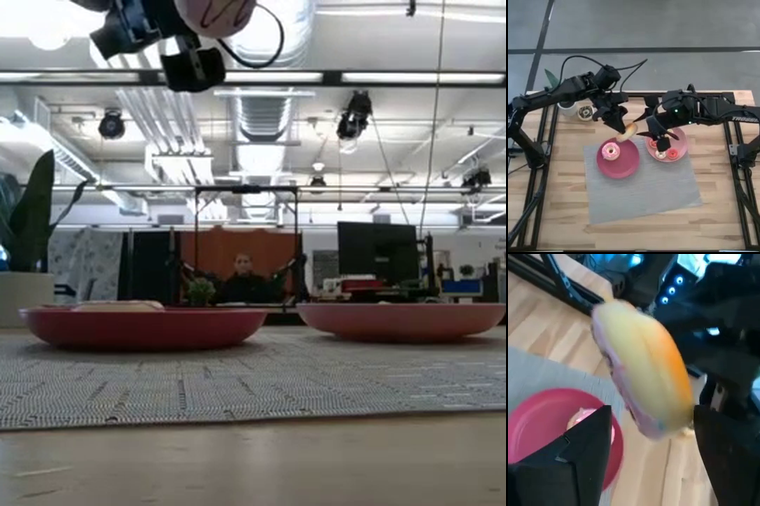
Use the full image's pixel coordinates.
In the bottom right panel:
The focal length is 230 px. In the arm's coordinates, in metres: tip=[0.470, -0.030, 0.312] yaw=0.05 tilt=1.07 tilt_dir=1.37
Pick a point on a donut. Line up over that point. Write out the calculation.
Donut: pixel (641, 359)
Going straight down, the gripper lands at: (658, 417)
Gap right in the picture: about -0.016 m
Gap up in the picture: about 0.018 m
Picture right, in the arm's axes = (cos(yaw), sin(yaw)) = (cos(0.05), sin(0.05)) = (0.999, 0.050)
Picture up, in the arm's axes = (-sin(yaw), cos(yaw)) = (-0.050, 0.999)
Move = gap right * picture right + gap up * picture up = -0.016 * (0.999, 0.050) + 0.018 * (-0.050, 0.999) = (-0.017, 0.017) m
Target = tip + move = (0.470, -0.030) + (-0.017, 0.017) = (0.453, -0.013) m
Length of the move = sqrt((-0.017)^2 + 0.017^2) = 0.024 m
Lined up before moving (within 0.02 m)? 0.024 >= 0.02, so no
